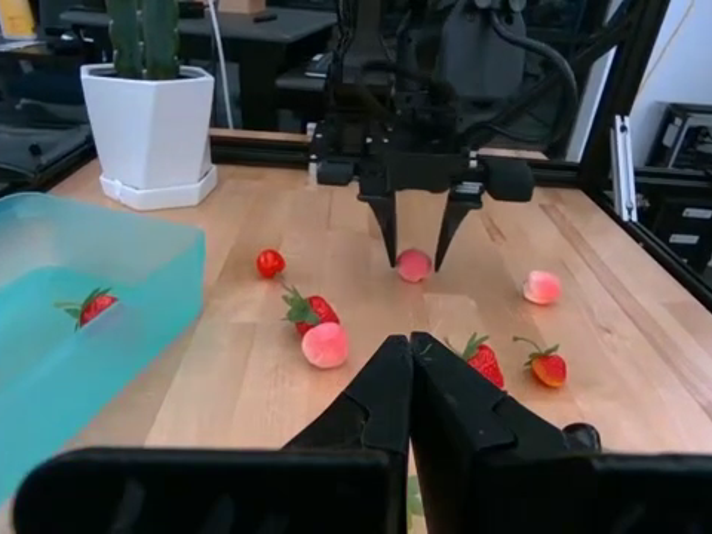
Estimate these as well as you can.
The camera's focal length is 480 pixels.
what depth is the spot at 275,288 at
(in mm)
437 millimetres from the camera.
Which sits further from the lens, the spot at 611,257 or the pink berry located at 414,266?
The spot at 611,257, by depth.
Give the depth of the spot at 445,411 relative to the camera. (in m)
Its depth is about 0.071 metres.
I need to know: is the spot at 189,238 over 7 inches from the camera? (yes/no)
yes
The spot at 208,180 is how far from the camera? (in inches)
23.3 inches or so.
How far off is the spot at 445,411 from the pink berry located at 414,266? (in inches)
It comes to 15.5 inches.
